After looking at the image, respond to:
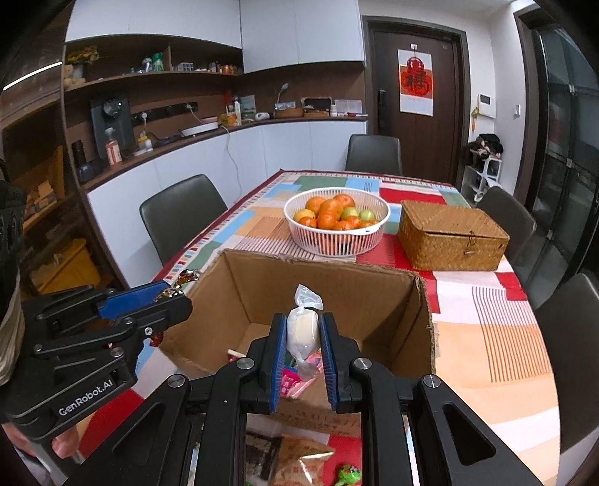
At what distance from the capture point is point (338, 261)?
23.8cm

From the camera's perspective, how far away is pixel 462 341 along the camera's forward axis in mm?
289

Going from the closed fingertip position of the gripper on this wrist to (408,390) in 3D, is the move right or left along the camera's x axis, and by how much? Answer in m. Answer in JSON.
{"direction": "right", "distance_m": 0.034}

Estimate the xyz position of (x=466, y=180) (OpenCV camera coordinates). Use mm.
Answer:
(1522, -722, 1662)

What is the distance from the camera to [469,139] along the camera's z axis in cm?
148.5

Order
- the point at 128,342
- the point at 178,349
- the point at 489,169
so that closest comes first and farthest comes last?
1. the point at 128,342
2. the point at 178,349
3. the point at 489,169

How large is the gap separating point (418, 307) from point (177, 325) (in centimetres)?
23.2

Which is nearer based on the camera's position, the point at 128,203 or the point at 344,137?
the point at 128,203

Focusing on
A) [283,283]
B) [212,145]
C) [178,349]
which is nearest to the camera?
[178,349]

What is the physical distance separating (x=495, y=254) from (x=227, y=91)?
7.716 feet

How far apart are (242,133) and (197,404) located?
1.782 m

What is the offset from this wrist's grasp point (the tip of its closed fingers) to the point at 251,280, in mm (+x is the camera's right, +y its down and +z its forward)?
(-65, -8, 155)

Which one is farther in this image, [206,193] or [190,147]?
[190,147]

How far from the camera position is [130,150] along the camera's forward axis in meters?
0.960

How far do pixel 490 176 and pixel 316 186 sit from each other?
1.642 metres

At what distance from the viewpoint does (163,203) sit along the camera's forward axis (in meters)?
0.726

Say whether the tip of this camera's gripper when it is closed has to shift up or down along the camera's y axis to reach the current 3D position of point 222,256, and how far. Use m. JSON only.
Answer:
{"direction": "up", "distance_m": 0.038}

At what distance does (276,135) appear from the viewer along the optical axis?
1.755 meters

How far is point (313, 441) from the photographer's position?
18.9 centimetres

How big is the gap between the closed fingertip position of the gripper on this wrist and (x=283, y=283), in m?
0.144

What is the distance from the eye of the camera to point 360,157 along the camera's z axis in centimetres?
142.6

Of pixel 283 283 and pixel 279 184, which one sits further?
pixel 279 184

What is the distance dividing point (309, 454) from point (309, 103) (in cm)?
219.5

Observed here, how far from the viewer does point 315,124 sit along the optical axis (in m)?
1.620

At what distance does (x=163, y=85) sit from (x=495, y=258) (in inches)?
77.06

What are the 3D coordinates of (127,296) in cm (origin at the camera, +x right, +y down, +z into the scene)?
(-11.9, 2.6, 12.2)

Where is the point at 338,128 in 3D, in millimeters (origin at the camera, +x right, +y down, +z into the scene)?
(280, -1011, 1597)
